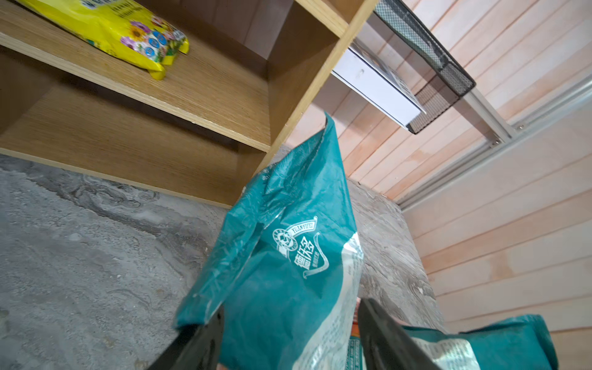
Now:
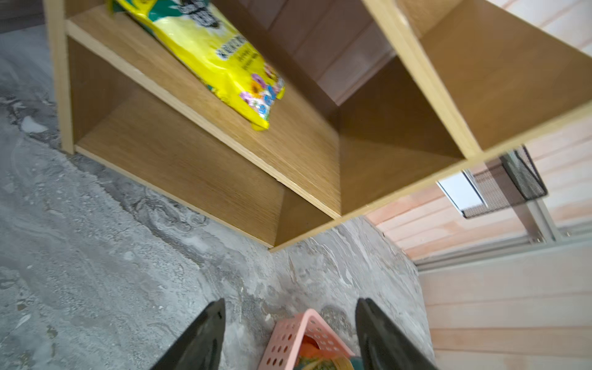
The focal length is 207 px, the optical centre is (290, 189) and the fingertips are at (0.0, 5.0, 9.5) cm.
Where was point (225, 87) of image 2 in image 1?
[104, 37]
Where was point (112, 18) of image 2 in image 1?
out of view
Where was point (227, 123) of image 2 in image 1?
[119, 73]
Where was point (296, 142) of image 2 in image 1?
[211, 89]
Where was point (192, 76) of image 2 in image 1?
[68, 34]
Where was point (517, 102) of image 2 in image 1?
out of view
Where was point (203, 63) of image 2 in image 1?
[71, 15]
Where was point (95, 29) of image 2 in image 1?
out of view
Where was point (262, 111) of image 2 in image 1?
[150, 54]
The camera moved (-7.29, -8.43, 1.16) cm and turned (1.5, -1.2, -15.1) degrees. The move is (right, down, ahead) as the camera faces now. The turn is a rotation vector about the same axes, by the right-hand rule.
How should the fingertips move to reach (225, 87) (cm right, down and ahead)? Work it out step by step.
Match in image 1: (104, 37)
Lens distortion: small
Without the rotation = (104, 37) rotated by (-1.5, 1.2, 15.1) degrees = (159, 7)
Shift in y = 7 − 87 = -80 px
Pixels from centre = 7 − 189 = -182 px
Depth = (focal length × move down − pixels from centre × move ahead) ÷ shift = (207 × (-8.43) − (-182) × 1.16) ÷ (-80) = (-1745.01 − (-211.12)) ÷ (-80) = -1533.89 ÷ (-80) = 19.2 cm
Right of the camera ≈ -6.1 cm
Down from the camera ≈ -8.9 cm
From the fingertips = (right, down, depth) − fingertips = (-6.1, -8.9, 19.2) − (0.0, 5.0, 9.5) = (-6.1, -13.9, 9.7) cm
If I closed now, would that point be between the fingertips? no
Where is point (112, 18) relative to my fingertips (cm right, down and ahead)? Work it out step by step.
Match in image 1: out of view, so can't triangulate
Estimated depth ≈ 16.8 cm
Right of the camera ≈ -14.5 cm
Down from the camera ≈ -13.0 cm
From the fingertips = (right, down, depth) − fingertips = (-14.5, -13.0, 16.8) − (0.0, 5.0, 9.5) = (-14.5, -18.0, 7.3) cm
If I closed now, would that point be between the fingertips? no
